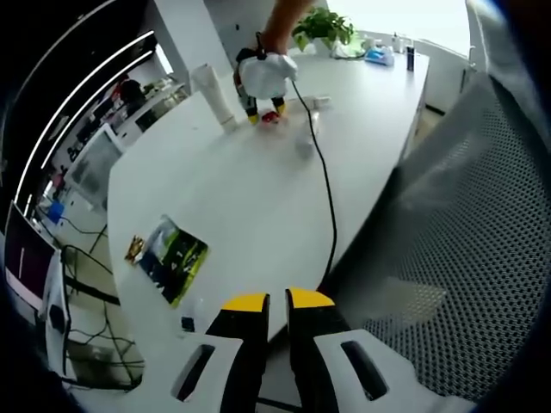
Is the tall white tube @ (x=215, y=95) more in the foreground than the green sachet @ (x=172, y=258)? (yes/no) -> no
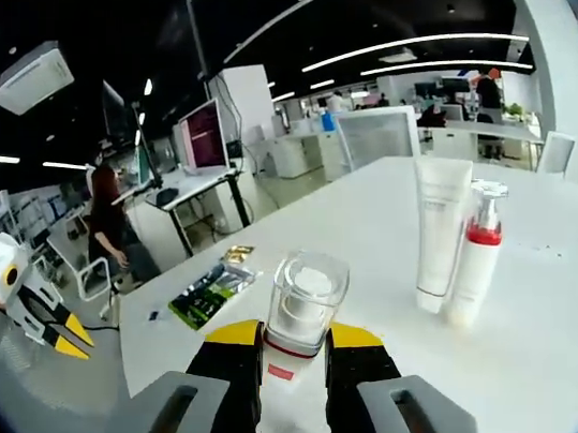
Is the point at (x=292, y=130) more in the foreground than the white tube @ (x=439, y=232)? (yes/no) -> no
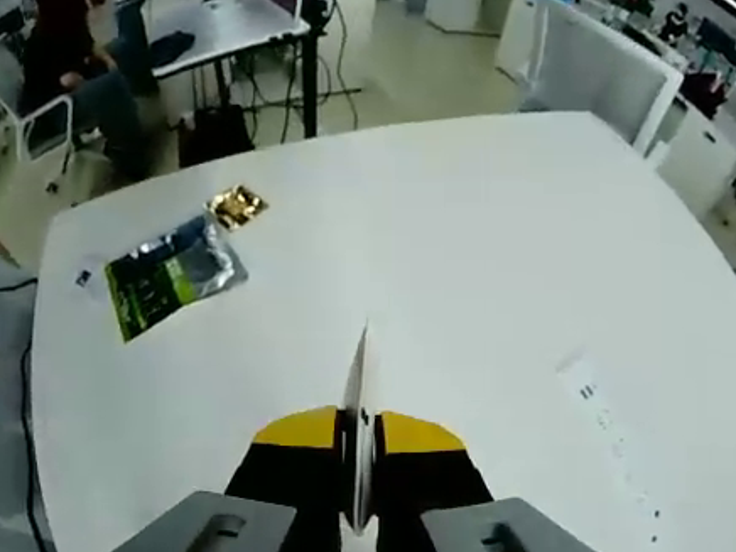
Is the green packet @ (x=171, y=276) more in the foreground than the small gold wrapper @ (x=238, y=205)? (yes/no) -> yes
